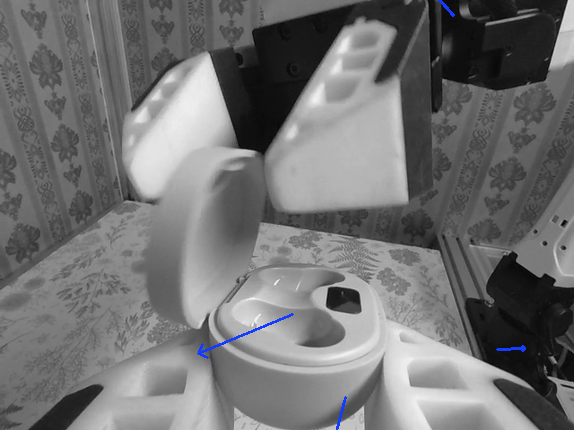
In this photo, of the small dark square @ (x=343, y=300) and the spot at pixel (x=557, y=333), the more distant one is the spot at pixel (x=557, y=333).
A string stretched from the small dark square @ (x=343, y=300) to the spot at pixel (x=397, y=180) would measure 34mm.
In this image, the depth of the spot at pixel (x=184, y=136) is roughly 129mm.
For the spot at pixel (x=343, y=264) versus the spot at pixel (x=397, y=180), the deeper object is the spot at pixel (x=343, y=264).
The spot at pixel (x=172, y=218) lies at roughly 61mm from the camera.
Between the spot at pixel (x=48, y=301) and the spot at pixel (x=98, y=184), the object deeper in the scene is the spot at pixel (x=98, y=184).
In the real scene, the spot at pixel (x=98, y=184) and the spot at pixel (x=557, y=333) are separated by 849mm, point to point.
